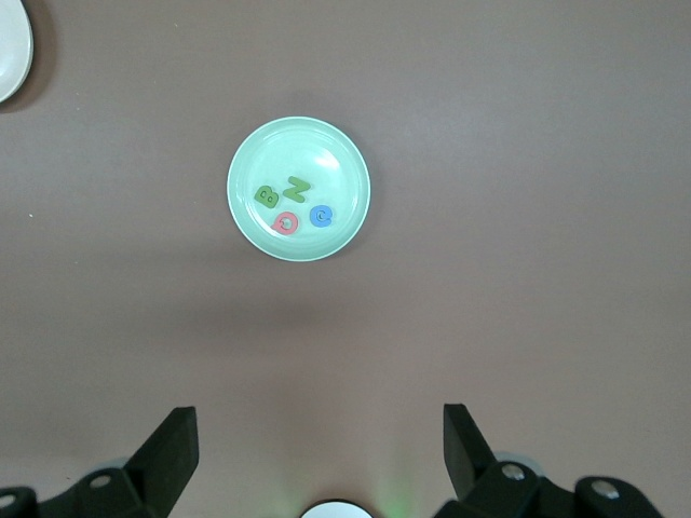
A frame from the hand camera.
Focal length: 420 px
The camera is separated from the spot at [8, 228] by 25 inches.
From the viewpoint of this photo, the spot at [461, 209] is 24 inches away.
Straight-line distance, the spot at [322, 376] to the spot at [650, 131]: 23 inches.
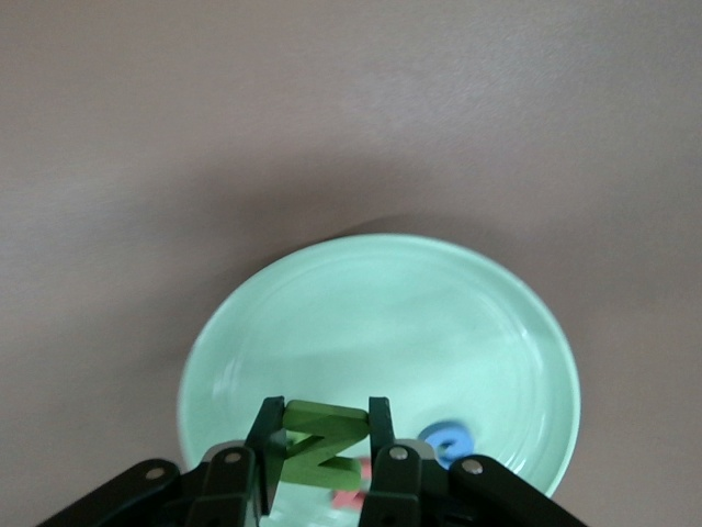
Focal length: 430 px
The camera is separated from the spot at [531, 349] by 8 inches.
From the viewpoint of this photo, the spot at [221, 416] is 9 inches away.
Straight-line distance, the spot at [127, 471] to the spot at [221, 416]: 4 inches.
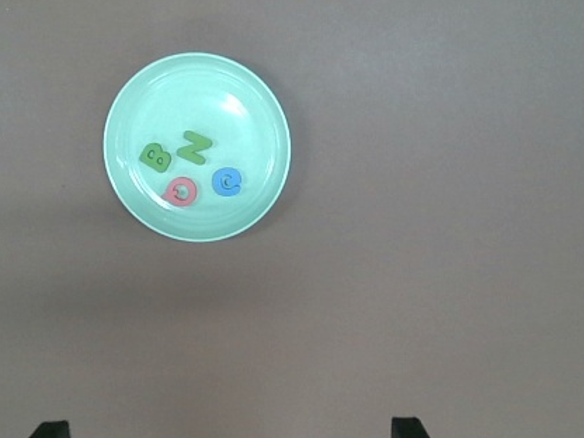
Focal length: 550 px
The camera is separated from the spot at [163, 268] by 24 inches.
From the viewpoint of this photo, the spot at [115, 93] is 23 inches away.
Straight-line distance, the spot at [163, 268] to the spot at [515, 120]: 17 inches.
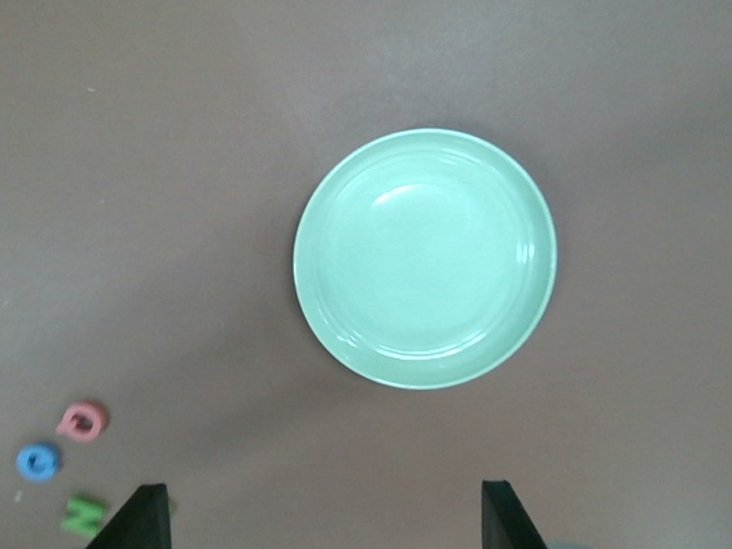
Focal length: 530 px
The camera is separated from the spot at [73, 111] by 16 inches.
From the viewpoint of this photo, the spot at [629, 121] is 16 inches away.
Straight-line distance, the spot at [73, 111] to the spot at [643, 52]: 17 inches.
